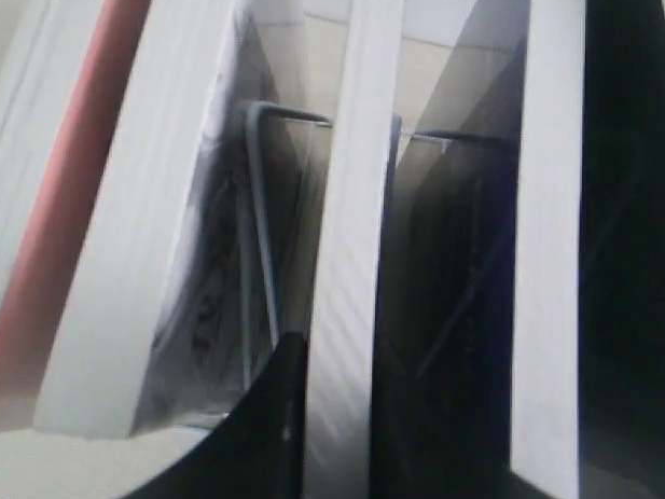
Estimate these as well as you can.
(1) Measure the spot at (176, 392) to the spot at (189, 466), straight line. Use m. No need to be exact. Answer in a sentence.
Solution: The distance separating the spot at (176, 392) and the spot at (189, 466) is roughly 0.04m.
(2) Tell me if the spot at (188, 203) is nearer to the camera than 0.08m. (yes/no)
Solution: no
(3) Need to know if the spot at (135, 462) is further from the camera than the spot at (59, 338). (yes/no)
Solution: yes
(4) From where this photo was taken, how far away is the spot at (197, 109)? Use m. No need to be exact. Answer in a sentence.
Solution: The depth of the spot at (197, 109) is 0.11m.
